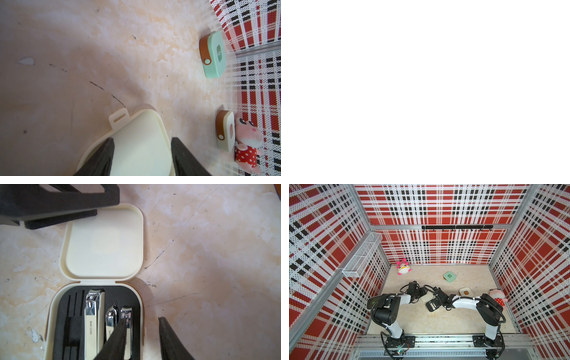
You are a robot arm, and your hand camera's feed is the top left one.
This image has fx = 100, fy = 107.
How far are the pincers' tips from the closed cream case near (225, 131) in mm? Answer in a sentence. The fingertips are 315 millimeters from the closed cream case near (225, 131).
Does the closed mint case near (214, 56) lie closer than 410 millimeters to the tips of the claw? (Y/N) Y.
